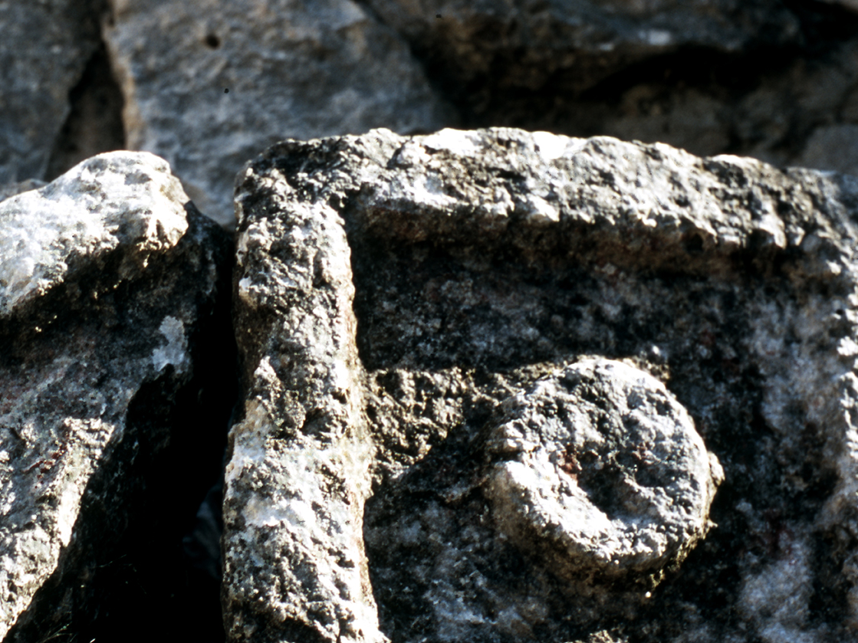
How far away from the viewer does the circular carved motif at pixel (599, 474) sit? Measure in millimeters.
964 mm.
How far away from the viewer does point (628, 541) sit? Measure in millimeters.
945 mm.
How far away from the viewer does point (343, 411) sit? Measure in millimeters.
952 mm.
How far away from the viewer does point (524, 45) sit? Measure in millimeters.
1301 mm.
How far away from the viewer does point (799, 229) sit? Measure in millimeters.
1062 mm.
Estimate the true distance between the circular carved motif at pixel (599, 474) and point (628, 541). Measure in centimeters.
4.1 cm.
